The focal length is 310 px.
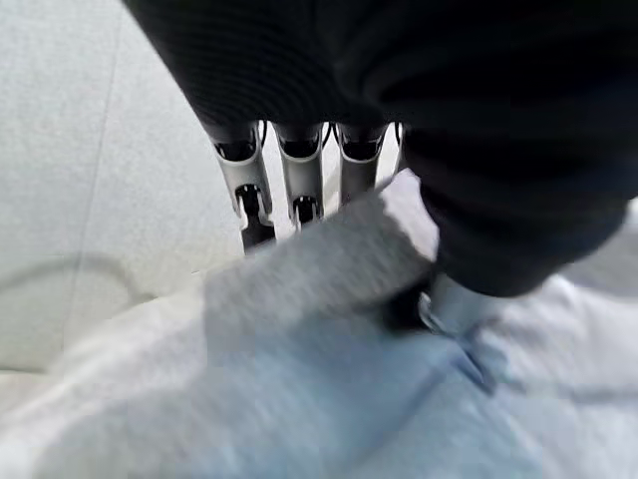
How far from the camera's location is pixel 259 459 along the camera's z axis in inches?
3.48

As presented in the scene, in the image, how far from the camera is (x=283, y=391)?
0.10 m

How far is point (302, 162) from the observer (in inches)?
5.51

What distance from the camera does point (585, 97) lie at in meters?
0.04

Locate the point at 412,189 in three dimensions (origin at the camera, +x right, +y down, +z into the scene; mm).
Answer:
(34, -27, 122)

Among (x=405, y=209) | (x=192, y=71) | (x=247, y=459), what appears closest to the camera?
(x=192, y=71)

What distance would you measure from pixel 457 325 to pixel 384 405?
35 millimetres

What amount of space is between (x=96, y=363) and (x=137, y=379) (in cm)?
1.7

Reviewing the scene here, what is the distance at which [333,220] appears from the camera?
0.12 m

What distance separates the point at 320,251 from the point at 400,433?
65 mm

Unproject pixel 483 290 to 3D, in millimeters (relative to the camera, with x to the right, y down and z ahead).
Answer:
(45, 10, 90)

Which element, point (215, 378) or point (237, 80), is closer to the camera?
point (237, 80)

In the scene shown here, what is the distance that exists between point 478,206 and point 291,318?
6.9 centimetres

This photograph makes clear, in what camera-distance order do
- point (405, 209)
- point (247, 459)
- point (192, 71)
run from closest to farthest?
point (192, 71), point (247, 459), point (405, 209)

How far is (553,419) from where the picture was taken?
0.10 metres

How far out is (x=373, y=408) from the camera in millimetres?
98

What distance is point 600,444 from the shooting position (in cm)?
9.8

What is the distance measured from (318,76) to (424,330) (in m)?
0.09

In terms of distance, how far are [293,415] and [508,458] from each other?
0.222 ft

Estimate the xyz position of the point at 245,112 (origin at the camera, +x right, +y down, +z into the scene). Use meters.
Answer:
(-0.020, -0.036, 0.077)

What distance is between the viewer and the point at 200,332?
4.19 inches

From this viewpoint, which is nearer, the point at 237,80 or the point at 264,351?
the point at 237,80
